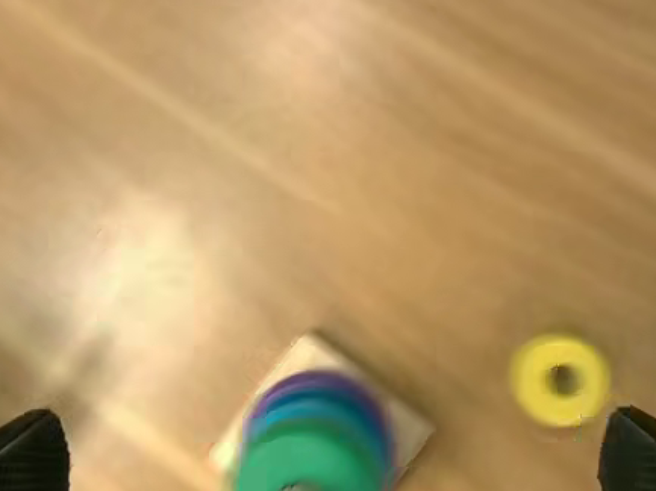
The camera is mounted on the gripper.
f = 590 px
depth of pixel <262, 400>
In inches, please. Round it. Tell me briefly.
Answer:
Along the camera's viewing axis, pixel <262, 400> is 11 in out.
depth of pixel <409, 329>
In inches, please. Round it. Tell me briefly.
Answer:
Along the camera's viewing axis, pixel <409, 329> is 13 in out.
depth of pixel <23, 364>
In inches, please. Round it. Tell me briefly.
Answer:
Along the camera's viewing axis, pixel <23, 364> is 13 in out.
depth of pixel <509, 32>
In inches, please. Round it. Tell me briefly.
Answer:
Along the camera's viewing axis, pixel <509, 32> is 13 in out.
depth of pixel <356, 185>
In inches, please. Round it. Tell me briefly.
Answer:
Along the camera's viewing axis, pixel <356, 185> is 13 in out.
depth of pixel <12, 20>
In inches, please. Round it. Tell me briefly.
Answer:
Along the camera's viewing axis, pixel <12, 20> is 14 in out.
